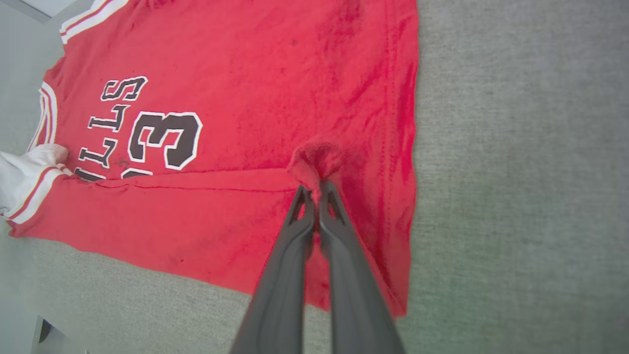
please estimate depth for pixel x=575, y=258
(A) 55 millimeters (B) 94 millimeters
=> (B)
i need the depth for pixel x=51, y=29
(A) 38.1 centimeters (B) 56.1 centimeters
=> (A)
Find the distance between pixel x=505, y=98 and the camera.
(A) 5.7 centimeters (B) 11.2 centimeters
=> (B)
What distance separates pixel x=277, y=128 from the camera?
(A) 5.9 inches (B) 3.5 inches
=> (A)
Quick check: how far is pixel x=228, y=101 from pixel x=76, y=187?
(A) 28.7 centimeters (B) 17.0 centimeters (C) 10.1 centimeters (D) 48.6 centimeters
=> (B)
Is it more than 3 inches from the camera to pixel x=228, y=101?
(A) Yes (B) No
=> (A)
